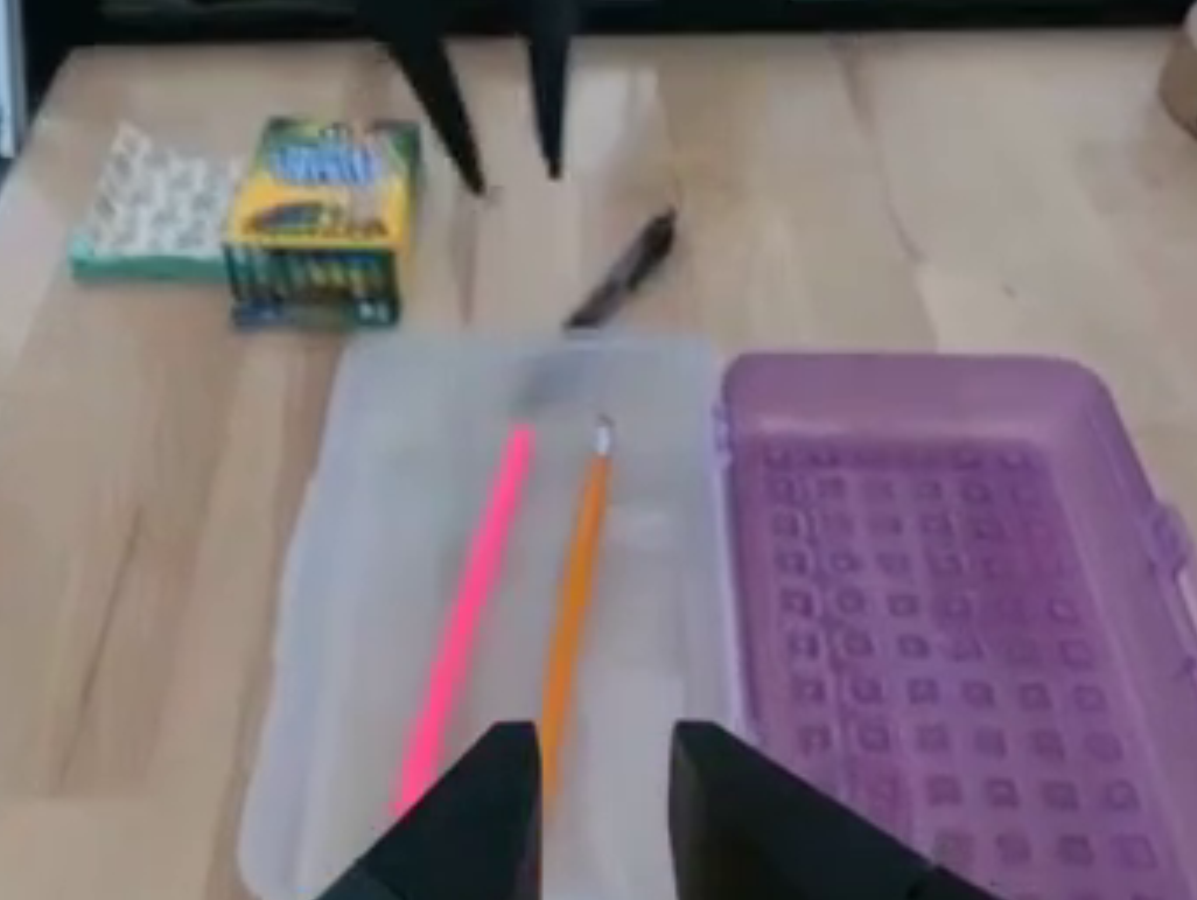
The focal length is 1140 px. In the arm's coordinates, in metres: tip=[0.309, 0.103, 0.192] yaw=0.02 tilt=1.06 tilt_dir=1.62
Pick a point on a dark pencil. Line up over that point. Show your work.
Dark pencil: at (624, 274)
Where the gripper would land: below the image
Error right in the image ≈ 0.034 m
Error up in the image ≈ 0.349 m
Image right, in the arm's axes = (cos(yaw), sin(yaw)) = (cos(0.02), sin(0.02)) = (1.000, 0.020)
Image up, in the arm's axes = (-sin(yaw), cos(yaw)) = (-0.020, 1.000)
Move = error right · image right + error up · image up = 0.034 · (1.000, 0.020) + 0.349 · (-0.020, 1.000) = (0.027, 0.350) m
Goal = tip + move = (0.309, 0.103) + (0.027, 0.350) = (0.336, 0.453) m
Length of the move = √(0.027² + 0.350²) = 0.351 m
Already lined up (within 0.02 m)? 0.351 ≥ 0.02, so no
